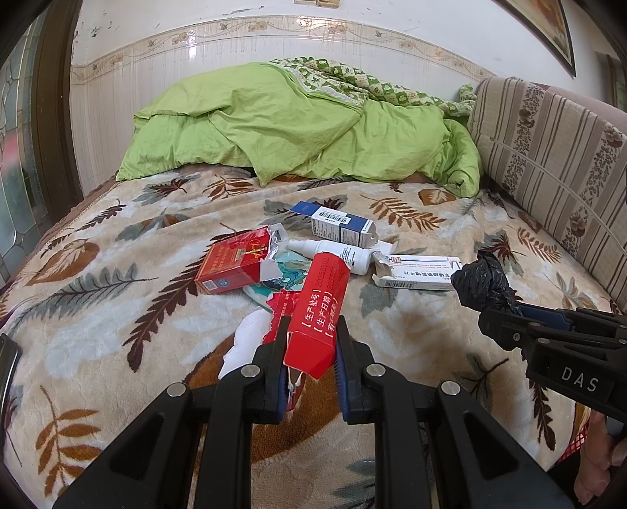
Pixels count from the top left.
- For this image, determine the depth of the point at [320, 309]. Measure in cm. Just the number.
= 10.4
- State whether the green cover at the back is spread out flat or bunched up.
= It is bunched up in a heap.
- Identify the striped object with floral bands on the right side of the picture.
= It looks like an upholstered cushion or backrest.
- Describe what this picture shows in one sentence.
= Black gripper jaws hold a red package above a leaf-patterned bed cover, with small boxes and other items scattered around it and a bunched-up green cover behind.
